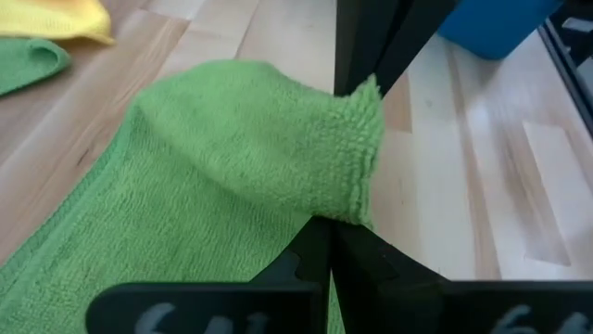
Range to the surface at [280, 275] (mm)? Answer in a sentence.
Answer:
The distance between the lens and the surface at [280, 275] is 60 millimetres.
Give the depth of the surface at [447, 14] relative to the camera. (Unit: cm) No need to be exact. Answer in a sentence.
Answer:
Along the camera's viewing axis, the surface at [447, 14] is 8 centimetres out.
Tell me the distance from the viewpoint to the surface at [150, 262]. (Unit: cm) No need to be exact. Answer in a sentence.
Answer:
The distance from the camera to the surface at [150, 262] is 14 centimetres.
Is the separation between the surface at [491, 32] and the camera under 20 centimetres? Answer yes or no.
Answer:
no
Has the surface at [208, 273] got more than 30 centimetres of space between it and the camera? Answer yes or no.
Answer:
no
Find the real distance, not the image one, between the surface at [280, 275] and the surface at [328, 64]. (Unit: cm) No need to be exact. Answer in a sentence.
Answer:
The Euclidean distance from the surface at [280, 275] to the surface at [328, 64] measures 20 centimetres.
